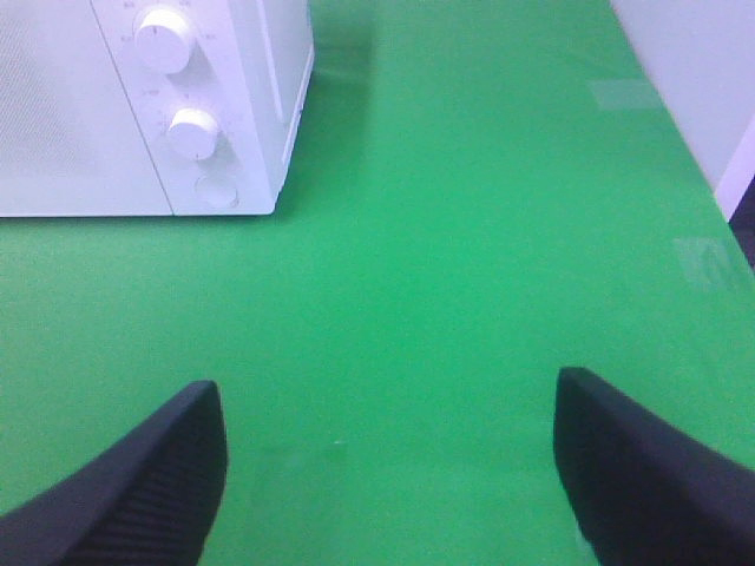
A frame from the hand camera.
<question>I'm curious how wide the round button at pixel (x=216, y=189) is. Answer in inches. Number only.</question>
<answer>1.4</answer>
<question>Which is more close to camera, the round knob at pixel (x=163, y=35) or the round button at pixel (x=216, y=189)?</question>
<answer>round knob</answer>
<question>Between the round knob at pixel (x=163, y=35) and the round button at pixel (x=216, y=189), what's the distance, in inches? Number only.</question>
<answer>5.6</answer>
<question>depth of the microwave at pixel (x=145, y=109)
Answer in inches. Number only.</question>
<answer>17.8</answer>
